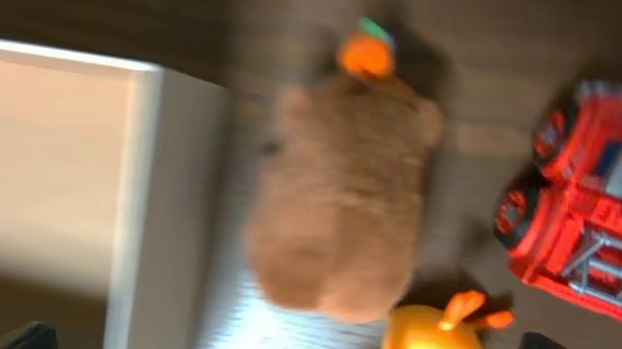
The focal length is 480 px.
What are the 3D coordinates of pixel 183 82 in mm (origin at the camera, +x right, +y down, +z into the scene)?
(-53, -38, 193)

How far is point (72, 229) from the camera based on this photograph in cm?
27.3

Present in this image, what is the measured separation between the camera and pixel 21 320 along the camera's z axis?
0.281m

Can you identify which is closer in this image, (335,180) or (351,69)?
(335,180)

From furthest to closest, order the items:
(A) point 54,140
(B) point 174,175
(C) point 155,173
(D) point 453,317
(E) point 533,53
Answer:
(A) point 54,140
(E) point 533,53
(D) point 453,317
(B) point 174,175
(C) point 155,173

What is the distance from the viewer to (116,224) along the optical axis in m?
0.270

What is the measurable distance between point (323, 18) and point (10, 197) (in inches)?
8.35

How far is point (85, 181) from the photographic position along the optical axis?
0.269 meters

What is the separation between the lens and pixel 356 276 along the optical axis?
0.187m

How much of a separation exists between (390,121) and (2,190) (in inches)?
9.24

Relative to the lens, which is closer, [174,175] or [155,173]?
[155,173]

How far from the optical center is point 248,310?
26.8 cm

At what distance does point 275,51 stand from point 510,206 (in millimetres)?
142

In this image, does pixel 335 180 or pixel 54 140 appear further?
pixel 54 140

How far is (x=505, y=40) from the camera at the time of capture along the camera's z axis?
0.242 m

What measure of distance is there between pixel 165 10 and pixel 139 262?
0.147 m

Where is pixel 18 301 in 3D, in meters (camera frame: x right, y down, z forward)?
(-0.183, 0.079, 0.280)

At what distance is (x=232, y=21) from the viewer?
25.3 cm

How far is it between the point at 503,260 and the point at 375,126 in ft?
0.377

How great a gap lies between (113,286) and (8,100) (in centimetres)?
12.6

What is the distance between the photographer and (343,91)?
0.658 ft

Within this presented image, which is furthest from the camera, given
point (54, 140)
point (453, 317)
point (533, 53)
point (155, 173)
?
point (54, 140)

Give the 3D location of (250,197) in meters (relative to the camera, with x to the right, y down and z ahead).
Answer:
(-0.034, 0.013, 0.261)
